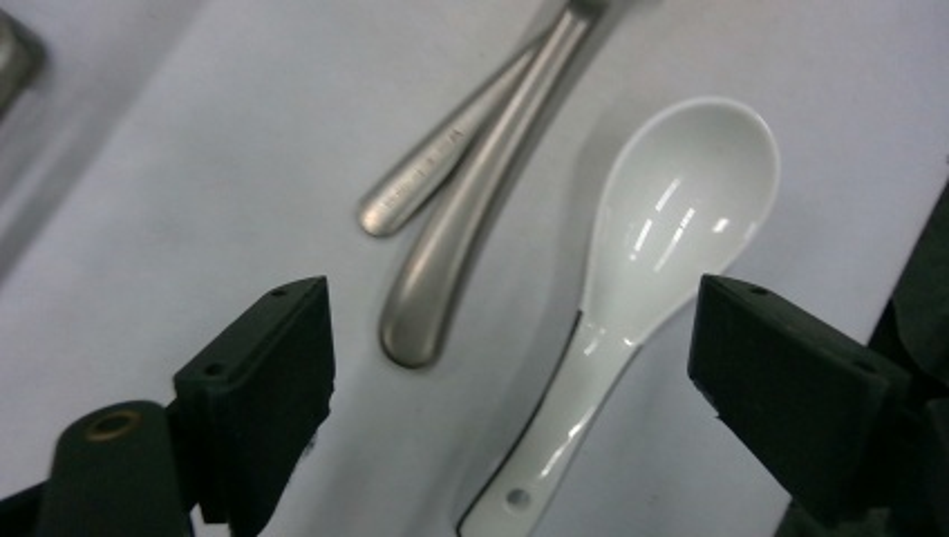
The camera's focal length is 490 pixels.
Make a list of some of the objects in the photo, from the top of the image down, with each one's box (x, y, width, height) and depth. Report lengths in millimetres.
1. metal object: [380, 0, 222, 367]; 136 mm
2. metal object: [358, 40, 181, 197]; 140 mm
3. white ceramic spoon: [459, 98, 320, 439]; 136 mm
4. metal object: [0, 277, 333, 260]; 78 mm

